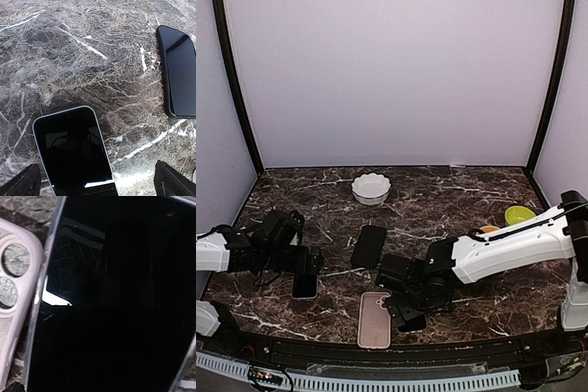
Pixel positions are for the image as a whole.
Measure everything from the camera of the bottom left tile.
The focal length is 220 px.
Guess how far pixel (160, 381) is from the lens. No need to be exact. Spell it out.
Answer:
Ten centimetres
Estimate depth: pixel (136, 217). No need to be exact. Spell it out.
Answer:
Eight centimetres
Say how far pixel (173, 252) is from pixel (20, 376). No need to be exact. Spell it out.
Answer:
Ten centimetres
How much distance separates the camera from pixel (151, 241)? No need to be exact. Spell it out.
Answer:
Nine centimetres
